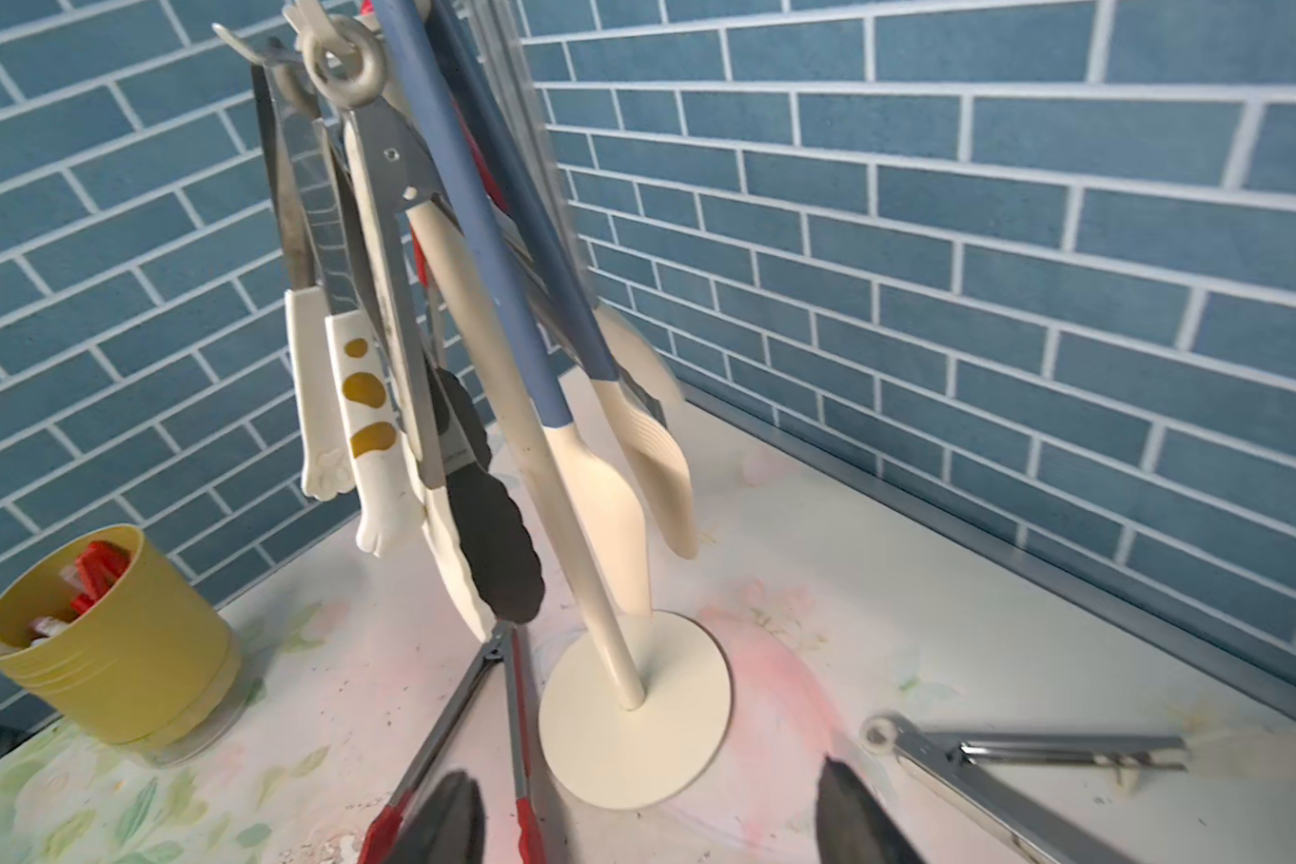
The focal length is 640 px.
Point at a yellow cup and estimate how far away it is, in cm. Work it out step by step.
Position in the image: (140, 668)
Opposite edges: (32, 567), (197, 724)
Size in pixels = √((197 - 32)² + (724 - 567)²) = 228 px
Real size ≈ 17.5 cm
Depth = focal length · real size / size in pixels = 640 · 17.5 / 228 = 49.1 cm
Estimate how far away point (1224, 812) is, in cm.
34.1
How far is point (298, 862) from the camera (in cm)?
44.4
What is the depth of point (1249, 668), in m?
0.40
